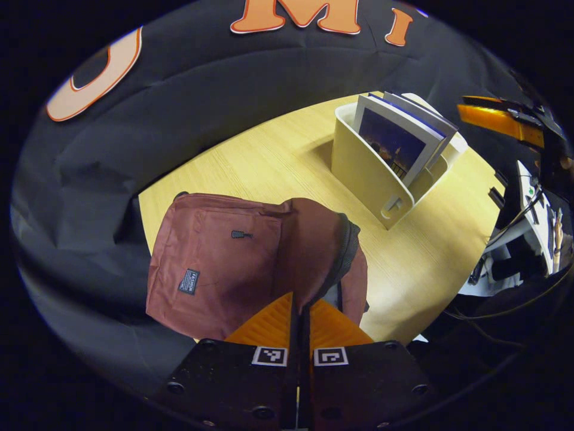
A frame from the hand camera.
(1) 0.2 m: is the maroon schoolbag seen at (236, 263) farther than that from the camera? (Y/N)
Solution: Y
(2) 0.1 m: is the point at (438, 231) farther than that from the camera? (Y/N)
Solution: Y
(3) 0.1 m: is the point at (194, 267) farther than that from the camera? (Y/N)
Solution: Y
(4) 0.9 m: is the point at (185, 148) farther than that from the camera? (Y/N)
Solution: N
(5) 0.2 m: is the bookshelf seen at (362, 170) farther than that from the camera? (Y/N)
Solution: Y
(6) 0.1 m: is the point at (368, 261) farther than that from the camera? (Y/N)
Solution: Y
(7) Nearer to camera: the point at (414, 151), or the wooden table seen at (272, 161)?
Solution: the point at (414, 151)
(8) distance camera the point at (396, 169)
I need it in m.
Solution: 0.304 m
